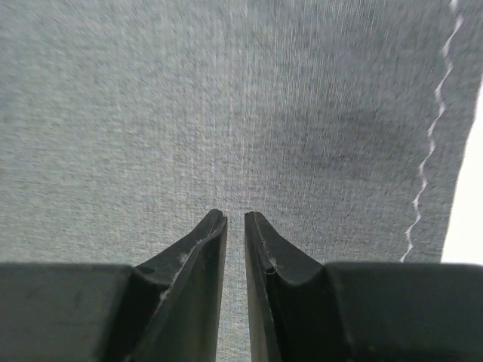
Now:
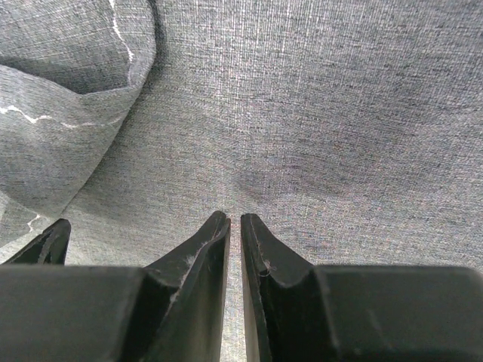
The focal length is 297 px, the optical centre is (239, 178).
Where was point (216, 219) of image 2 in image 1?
on the gripper
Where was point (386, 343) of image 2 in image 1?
on the gripper
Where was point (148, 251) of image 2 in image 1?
hidden
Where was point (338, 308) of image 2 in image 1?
on the gripper
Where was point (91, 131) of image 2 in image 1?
moved
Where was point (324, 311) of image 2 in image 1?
on the gripper
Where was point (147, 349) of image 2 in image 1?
on the gripper
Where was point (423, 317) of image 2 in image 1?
on the gripper
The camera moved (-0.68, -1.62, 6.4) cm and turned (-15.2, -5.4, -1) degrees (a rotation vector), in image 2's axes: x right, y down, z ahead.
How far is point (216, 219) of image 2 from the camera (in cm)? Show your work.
In image 1: it moves with the camera, so can't triangulate
Depth by eye ≈ 12.4 cm
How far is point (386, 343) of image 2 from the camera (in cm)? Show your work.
In image 1: it moves with the camera, so can't triangulate
Depth by eye ≈ 2.8 cm
